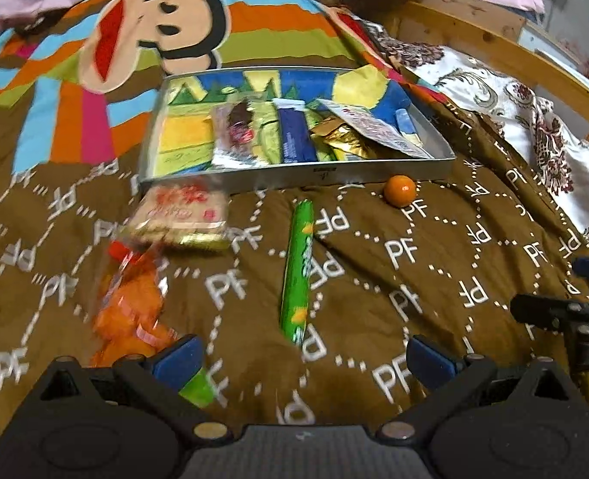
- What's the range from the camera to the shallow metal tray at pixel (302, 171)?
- 30.6 cm
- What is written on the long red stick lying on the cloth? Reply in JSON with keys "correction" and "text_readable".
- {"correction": "the long stick is green, not red", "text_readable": false}
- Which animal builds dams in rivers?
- Beavers build dams in rivers.
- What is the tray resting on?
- A brown patterned cloth
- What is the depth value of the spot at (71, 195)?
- 24.1 cm
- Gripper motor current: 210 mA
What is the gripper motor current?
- 210 mA
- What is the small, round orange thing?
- A small ball
